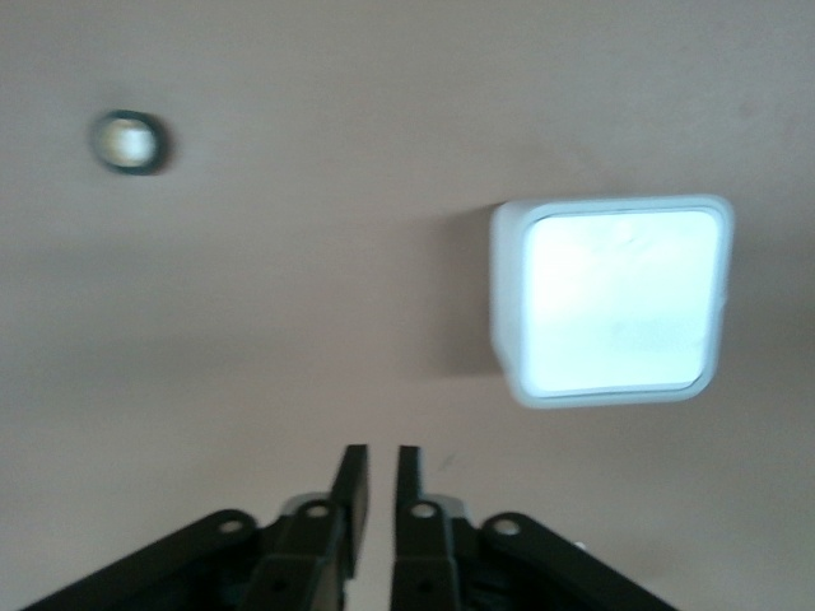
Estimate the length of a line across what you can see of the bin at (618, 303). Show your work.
True span ≈ 14.4 cm
Edge pixels: (609, 200), (615, 402)
Span in pixels = √((615 - 609)² + (402 - 200)²) = 202 px
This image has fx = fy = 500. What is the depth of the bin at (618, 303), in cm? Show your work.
Distance from the camera = focal length · true span / span in pixels = 500 · 14.4 / 202 = 35.6 cm
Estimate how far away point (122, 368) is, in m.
0.476
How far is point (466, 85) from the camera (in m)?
0.411
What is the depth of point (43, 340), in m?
0.467
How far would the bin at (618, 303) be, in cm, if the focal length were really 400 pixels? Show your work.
Distance from the camera = focal length · true span / span in pixels = 400 · 14.4 / 202 = 28.5 cm
